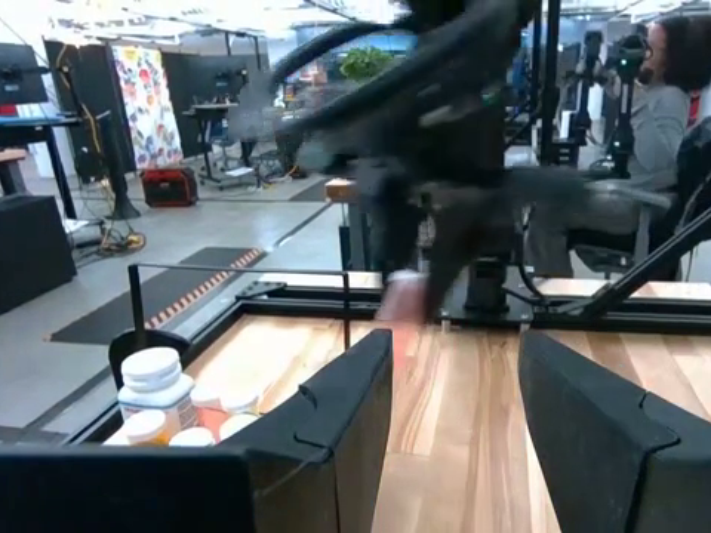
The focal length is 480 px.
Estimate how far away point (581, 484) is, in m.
0.07
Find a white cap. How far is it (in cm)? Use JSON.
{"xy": [145, 422], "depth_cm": 34.0}
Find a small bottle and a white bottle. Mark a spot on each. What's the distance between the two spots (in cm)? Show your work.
Small bottle: pixel (205, 397), depth ≈ 36.8 cm
White bottle: pixel (159, 385), depth ≈ 36.3 cm
Offset in the image plane ≈ 3.5 cm
Depth offset = 36.8 − 36.3 = 0.5 cm
Distance = √(offset in the image plane² + depth offset²) = √(3.5² + 0.5²) = 3.5 cm
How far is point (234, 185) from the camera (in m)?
5.27
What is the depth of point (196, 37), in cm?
484.6
